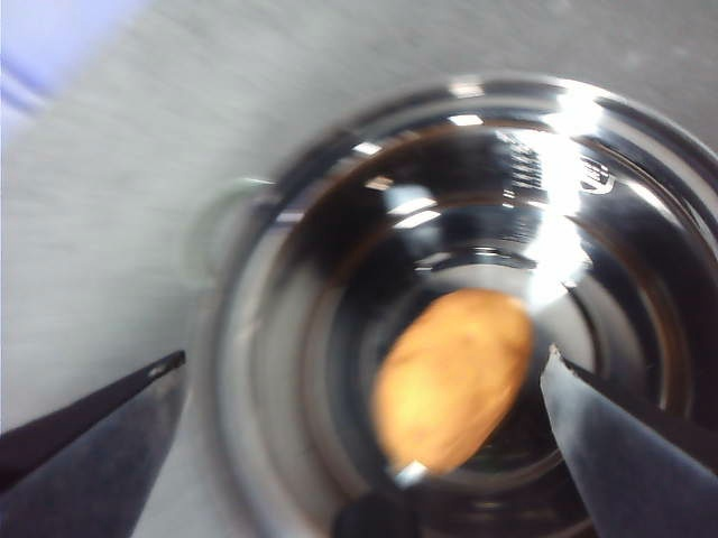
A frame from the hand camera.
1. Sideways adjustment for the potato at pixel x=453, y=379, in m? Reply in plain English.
Seen from the wrist camera, the potato at pixel x=453, y=379 is offset from the fingertips by 0.037 metres to the right.
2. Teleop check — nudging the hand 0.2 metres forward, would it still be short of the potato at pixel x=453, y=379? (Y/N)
N
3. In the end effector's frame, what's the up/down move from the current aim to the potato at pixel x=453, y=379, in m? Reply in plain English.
In the end effector frame, the vertical misalignment between the approach axis and the potato at pixel x=453, y=379 is 0.052 metres down.
